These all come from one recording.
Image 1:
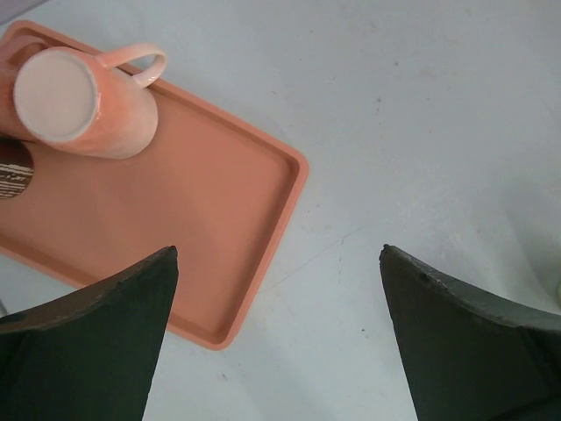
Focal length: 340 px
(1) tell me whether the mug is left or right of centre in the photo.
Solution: left
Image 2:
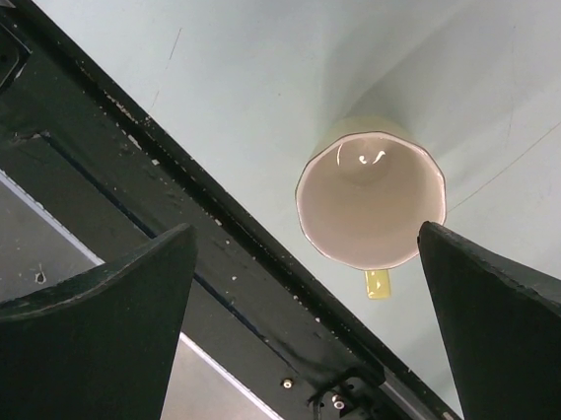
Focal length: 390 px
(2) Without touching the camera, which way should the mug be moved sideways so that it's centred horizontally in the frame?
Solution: left
